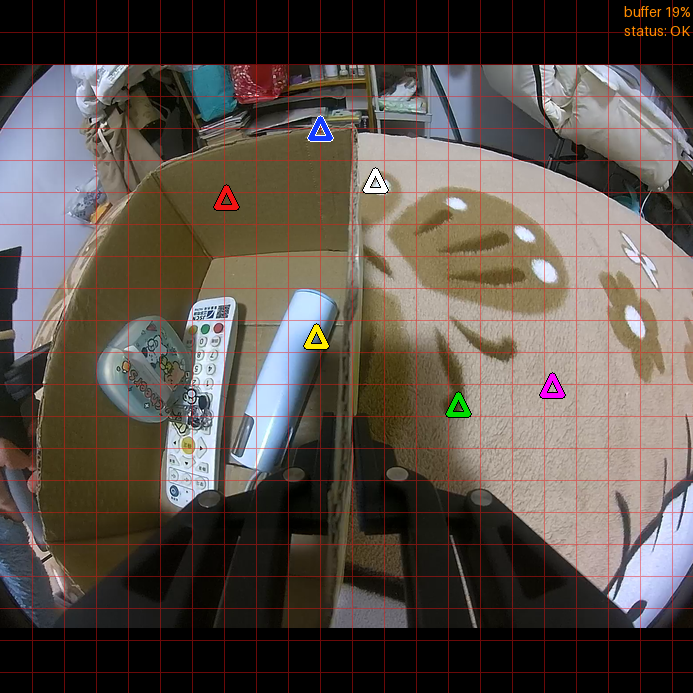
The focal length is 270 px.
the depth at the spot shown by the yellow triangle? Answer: 15.5 centimeters
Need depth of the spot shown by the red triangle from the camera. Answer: 15.9 centimeters
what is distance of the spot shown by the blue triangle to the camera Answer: 11.6 centimeters
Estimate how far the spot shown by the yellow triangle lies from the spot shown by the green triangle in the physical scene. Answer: 9.6 centimeters
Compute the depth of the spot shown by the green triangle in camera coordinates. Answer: 15.6 centimeters
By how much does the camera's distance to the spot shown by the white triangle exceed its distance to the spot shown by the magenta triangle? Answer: 10.6 centimeters
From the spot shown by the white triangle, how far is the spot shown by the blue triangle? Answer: 16.0 centimeters
